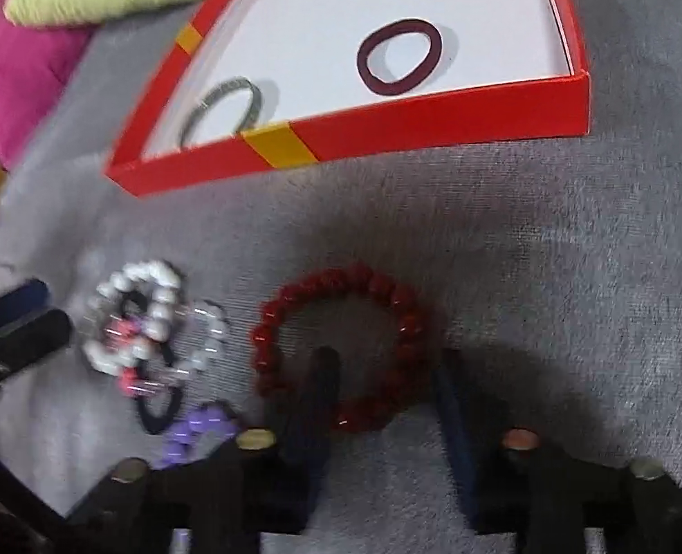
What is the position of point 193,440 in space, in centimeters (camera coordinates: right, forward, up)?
(-5.9, 15.2, -6.5)

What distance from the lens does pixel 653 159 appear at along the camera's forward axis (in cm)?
12.4

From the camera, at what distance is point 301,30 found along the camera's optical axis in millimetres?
245

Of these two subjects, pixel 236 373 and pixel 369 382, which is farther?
pixel 236 373

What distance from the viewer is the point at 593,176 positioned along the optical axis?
132 millimetres

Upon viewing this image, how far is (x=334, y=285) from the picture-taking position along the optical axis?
152mm

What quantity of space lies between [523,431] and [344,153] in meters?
0.136

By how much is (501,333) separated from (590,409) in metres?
0.037

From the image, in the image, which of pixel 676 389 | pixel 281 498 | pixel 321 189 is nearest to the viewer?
pixel 281 498

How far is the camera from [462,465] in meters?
0.078

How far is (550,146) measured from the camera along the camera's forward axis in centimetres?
14.3

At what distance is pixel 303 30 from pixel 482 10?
0.389ft

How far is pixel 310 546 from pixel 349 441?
40 mm

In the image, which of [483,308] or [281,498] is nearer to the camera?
[281,498]

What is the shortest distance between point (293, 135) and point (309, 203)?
3.0cm

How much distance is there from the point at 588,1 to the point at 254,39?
0.227 meters

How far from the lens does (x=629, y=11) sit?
0.518ft

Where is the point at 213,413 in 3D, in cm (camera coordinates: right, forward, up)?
(-4.8, 14.9, -5.2)

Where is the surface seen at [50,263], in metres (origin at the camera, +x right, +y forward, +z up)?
(-0.225, 0.272, 0.006)

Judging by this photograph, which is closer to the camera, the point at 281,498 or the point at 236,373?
the point at 281,498

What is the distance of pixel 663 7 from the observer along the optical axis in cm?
15.0

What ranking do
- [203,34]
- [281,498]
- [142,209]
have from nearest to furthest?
[281,498] → [142,209] → [203,34]

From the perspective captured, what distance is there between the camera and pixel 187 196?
22.3cm
